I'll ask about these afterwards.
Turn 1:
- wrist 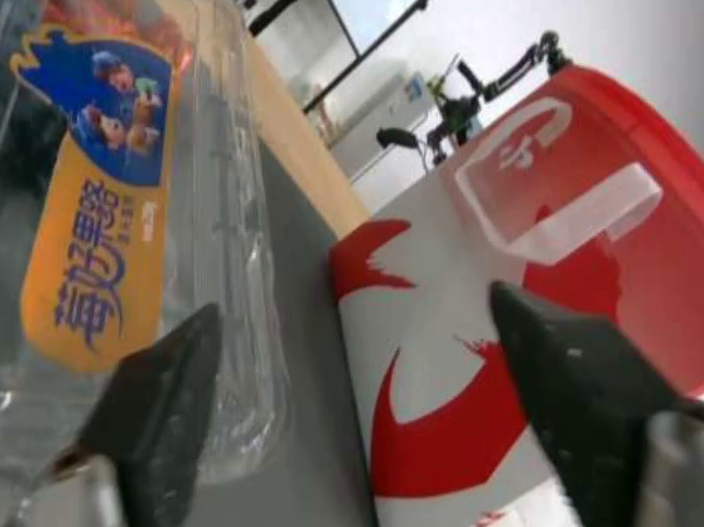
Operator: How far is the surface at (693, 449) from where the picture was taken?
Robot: ~3.0 inches
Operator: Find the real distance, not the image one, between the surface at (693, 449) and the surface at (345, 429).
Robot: ~13.2 inches
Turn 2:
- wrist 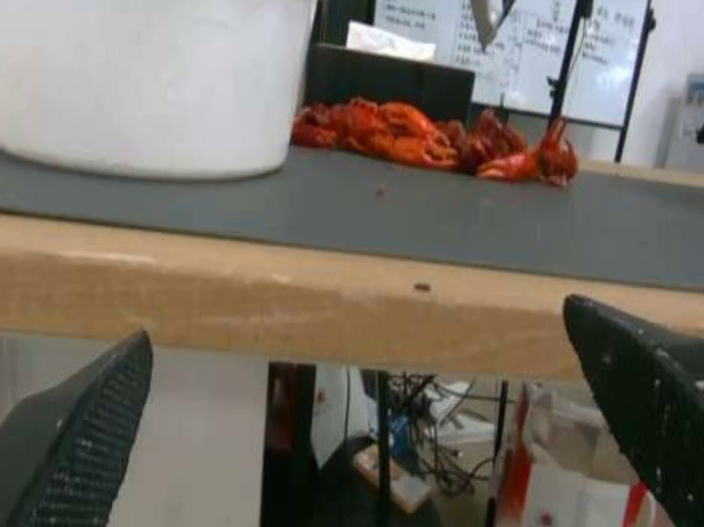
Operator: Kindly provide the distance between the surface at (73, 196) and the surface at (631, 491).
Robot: ~43.5 inches
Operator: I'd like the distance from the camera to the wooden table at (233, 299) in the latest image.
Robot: ~6.5 inches
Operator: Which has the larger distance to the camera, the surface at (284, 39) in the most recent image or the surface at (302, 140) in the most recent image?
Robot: The surface at (302, 140) in the most recent image
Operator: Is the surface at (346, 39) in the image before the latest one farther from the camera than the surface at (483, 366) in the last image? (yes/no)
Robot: Yes
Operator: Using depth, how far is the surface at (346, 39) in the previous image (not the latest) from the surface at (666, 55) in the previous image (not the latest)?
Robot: ~83.0 inches
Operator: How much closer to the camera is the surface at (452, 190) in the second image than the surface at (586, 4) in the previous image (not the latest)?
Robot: 106.6 inches
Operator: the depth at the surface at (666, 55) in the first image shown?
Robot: ~132.6 inches
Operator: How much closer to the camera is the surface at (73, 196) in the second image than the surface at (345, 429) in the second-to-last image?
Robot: 7.5 inches
